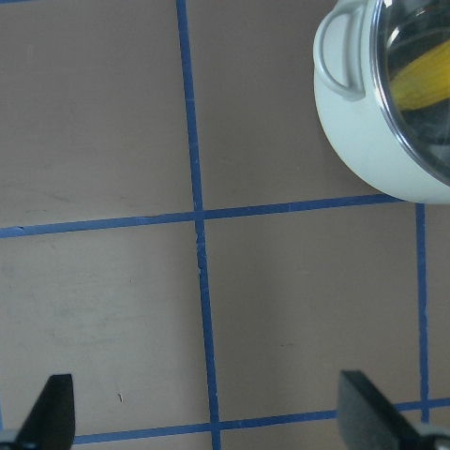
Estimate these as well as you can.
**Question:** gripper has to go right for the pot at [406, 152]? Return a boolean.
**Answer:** true

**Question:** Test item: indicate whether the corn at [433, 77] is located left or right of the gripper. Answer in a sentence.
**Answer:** To center on the corn at [433, 77], the arm must translate right.

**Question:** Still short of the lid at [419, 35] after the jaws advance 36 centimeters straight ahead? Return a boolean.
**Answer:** false

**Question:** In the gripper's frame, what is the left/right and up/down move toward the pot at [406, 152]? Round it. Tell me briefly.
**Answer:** Move the gripper 0.17 meters right and 0.10 meters up.

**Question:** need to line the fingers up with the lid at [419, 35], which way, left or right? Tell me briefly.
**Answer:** The lid at [419, 35] is positioned to the gripper's right.

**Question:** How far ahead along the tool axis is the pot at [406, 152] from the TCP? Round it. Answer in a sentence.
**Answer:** Measured along the approach axis, the fingertips are short of the pot at [406, 152] by 0.18 meters.

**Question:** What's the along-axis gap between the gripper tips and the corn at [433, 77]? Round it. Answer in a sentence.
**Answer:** The approach-axis offset between the TCP and the corn at [433, 77] is 0.23 meters.

